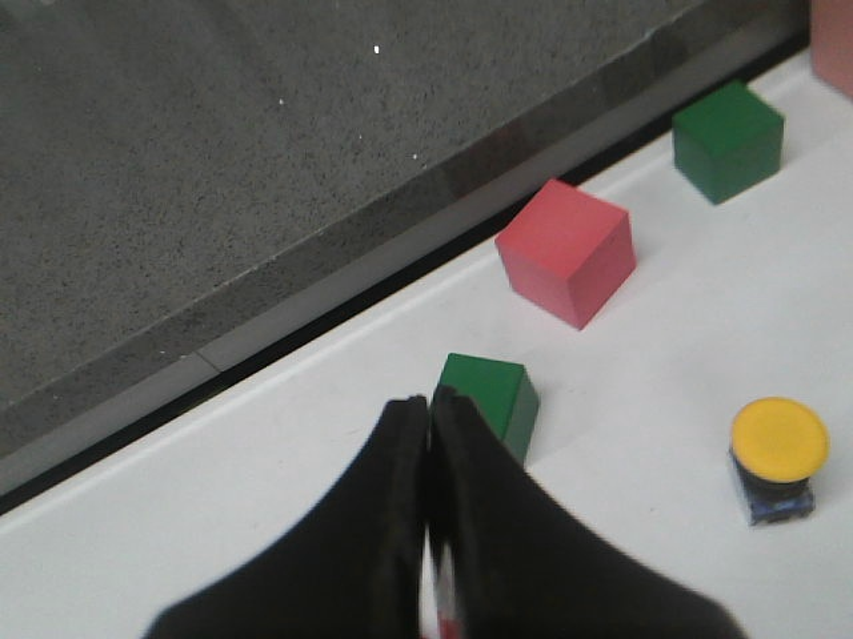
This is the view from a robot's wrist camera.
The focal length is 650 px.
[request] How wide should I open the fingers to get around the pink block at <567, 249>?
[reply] 3.2 in
